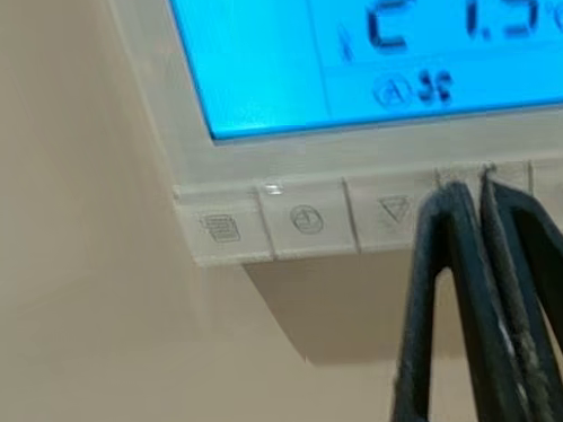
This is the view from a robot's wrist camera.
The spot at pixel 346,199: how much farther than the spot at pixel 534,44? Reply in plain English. About 2.1 centimetres.
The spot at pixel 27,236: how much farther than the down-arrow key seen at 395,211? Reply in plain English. About 4.4 centimetres.
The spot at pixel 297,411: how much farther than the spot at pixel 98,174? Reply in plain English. About 2.9 centimetres.
